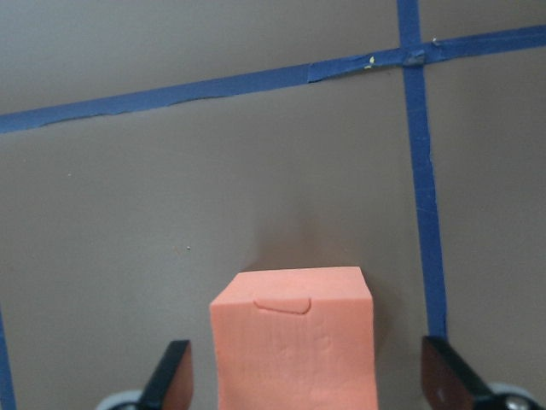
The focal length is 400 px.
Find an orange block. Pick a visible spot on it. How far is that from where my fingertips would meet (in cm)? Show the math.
Where the fingertips would meet: pixel (304, 349), depth ≈ 16.0 cm
Orange block: pixel (293, 329), depth ≈ 13.9 cm
Ahead = object depth − fingertip depth = 13.9 − 16.0 = -2.1 cm
Right of the fingertips ≈ -0.6 cm
Down from the fingertips ≈ -1.5 cm
Distance = √(ahead² + right² + down²) = √((-2.1)² + (-0.6)² + (-1.5)²) = 2.6 cm
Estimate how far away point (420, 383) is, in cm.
19.6
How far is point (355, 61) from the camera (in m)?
0.19
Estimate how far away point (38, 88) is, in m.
0.21
